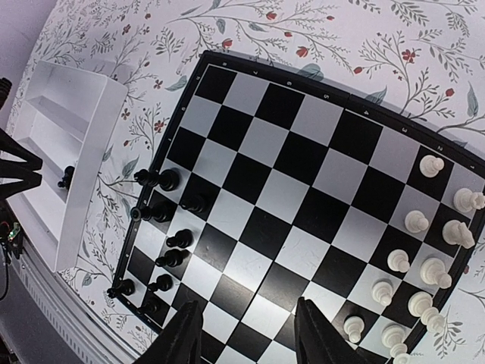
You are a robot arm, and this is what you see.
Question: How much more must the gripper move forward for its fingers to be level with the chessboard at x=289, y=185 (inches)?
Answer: 4.2in along the approach axis.

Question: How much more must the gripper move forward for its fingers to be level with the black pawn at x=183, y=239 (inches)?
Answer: 4.2in along the approach axis.

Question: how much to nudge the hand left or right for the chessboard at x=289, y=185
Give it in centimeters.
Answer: Around 3.3cm right.

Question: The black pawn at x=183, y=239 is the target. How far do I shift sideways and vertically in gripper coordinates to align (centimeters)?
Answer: It's 5.2cm left and 4.7cm down in the gripper's frame.

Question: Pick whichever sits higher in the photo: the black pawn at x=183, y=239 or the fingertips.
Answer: In the photo, the black pawn at x=183, y=239 appears higher than the fingertips.

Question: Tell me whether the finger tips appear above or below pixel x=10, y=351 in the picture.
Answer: In the picture, the finger tips are above pixel x=10, y=351.

